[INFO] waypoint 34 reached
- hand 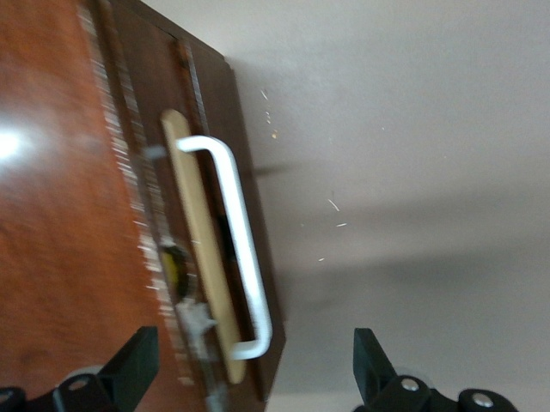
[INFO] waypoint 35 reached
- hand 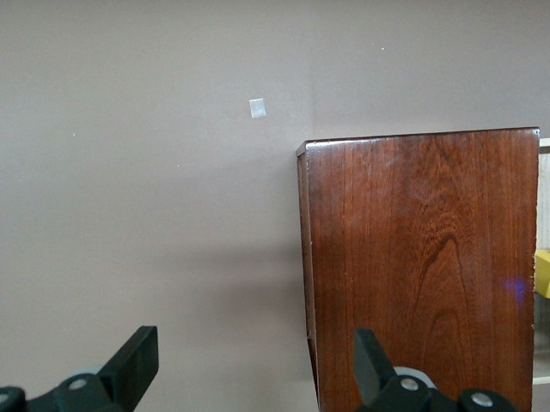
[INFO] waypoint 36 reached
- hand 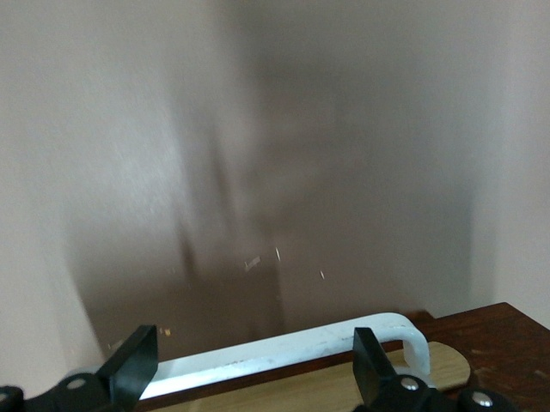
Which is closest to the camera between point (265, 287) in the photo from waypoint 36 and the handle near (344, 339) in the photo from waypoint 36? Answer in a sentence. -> The nearer to the camera, of point (265, 287) in the photo from waypoint 36 and the handle near (344, 339) in the photo from waypoint 36, is the handle near (344, 339) in the photo from waypoint 36.
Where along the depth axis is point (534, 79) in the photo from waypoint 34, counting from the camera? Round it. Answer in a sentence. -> Seen from the camera, point (534, 79) in the photo from waypoint 34 lies at a depth of 31 centimetres.
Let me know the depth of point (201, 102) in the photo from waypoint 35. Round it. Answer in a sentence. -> From where the picture was taken, point (201, 102) in the photo from waypoint 35 is about 56 centimetres away.
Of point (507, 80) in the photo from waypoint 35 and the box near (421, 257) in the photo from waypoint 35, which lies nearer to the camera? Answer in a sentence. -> Measured from the camera, the closer of point (507, 80) in the photo from waypoint 35 and the box near (421, 257) in the photo from waypoint 35 is the box near (421, 257) in the photo from waypoint 35.
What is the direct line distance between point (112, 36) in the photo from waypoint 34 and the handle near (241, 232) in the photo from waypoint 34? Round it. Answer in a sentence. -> The 3D distance between point (112, 36) in the photo from waypoint 34 and the handle near (241, 232) in the photo from waypoint 34 comes to 13 centimetres.
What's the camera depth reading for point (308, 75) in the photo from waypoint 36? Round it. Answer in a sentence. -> Point (308, 75) in the photo from waypoint 36 has a depth from the camera of 26 centimetres.
